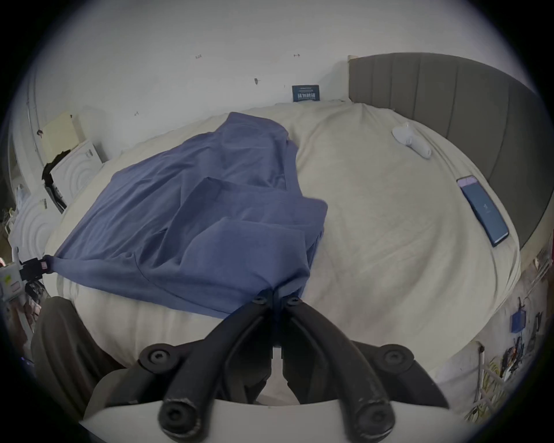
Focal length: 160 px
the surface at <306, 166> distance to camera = 0.253 m
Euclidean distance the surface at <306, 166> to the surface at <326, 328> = 0.236 m
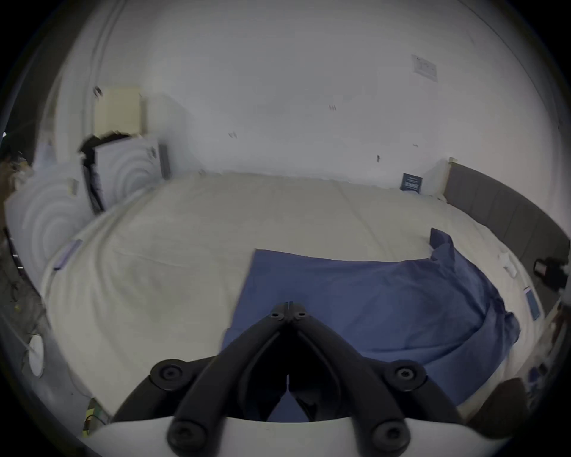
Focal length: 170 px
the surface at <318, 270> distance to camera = 0.309 m
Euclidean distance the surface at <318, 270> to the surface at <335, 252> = 0.075 m
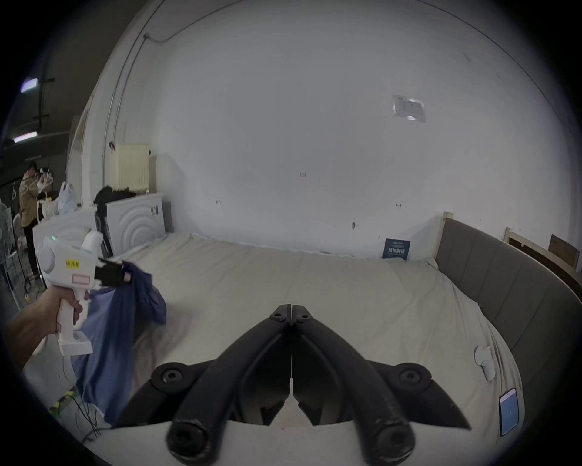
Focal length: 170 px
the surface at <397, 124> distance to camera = 0.778 m
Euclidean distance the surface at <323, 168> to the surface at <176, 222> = 1.400 m
